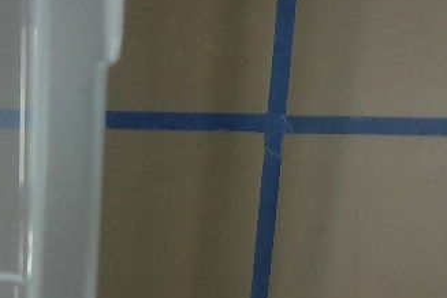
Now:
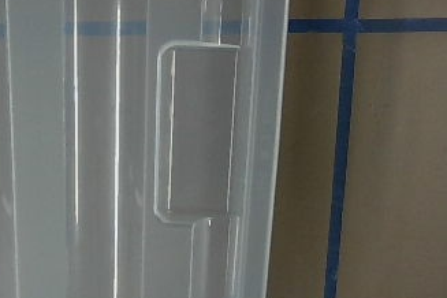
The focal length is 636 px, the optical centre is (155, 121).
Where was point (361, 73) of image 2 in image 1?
[288, 186]
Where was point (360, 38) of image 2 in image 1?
[287, 141]
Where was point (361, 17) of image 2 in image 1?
[290, 113]
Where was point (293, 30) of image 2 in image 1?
[196, 128]
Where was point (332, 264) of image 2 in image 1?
out of view
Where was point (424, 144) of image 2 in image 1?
[370, 279]
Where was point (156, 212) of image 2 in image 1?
out of view
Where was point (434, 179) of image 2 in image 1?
out of view
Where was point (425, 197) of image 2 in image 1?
out of view
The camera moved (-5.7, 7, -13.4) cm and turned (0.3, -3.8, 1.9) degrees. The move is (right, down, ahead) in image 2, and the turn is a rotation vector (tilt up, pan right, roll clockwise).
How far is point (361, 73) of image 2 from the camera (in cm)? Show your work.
Same point in image 1: (288, 186)
Lens distortion: small
Corrected for the turn = (288, 186) rotated by (-0.3, 3.8, -1.9) degrees = (335, 185)
Disparity in y = 185 - 73 = 112 px
Pixels from centre = 185 - 121 = 64 px
Depth = (focal length · move down - pixels from centre · move ahead) / disparity = (636 · 7 - 64 · (-13.4)) / 112 = (4452 - (-857.6)) / 112 = 5309.6 / 112 = 47.4 cm
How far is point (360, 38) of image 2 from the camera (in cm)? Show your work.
Same point in image 1: (287, 141)
Lens distortion: small
Corrected for the turn = (287, 141) rotated by (-0.3, 3.8, -1.9) degrees = (332, 140)
Disparity in y = 140 - 38 = 102 px
Pixels from centre = 140 - 121 = 19 px
Depth = (focal length · move down - pixels from centre · move ahead) / disparity = (636 · 7 - 19 · (-13.4)) / 102 = (4452 - (-254.6)) / 102 = 4706.6 / 102 = 46.1 cm
